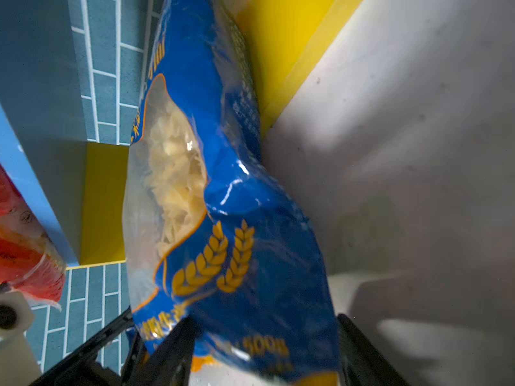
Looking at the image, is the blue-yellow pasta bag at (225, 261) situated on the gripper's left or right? left
